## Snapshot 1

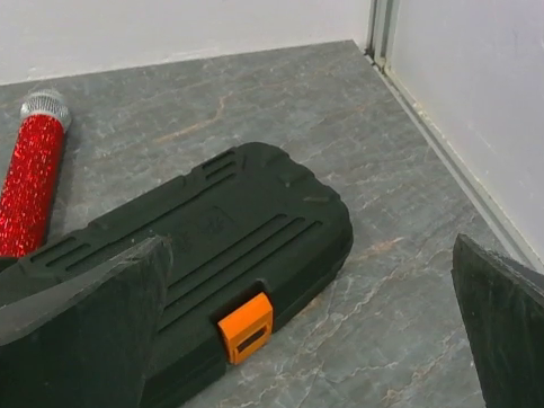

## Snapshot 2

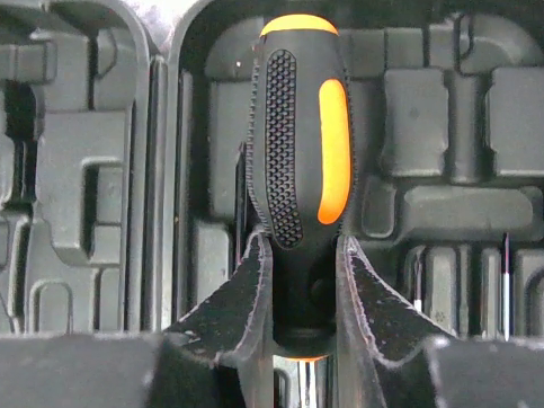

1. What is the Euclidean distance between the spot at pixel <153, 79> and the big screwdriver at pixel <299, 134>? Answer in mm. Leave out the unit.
79
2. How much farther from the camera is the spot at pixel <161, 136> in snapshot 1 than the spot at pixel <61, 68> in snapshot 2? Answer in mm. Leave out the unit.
331
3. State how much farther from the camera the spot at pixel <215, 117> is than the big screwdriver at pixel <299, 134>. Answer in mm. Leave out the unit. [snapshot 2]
64
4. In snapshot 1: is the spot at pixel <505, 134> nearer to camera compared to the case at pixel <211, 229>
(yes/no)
no
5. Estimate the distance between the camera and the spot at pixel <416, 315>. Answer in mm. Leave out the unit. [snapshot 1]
378
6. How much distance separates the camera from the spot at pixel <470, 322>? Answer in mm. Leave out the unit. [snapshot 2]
163
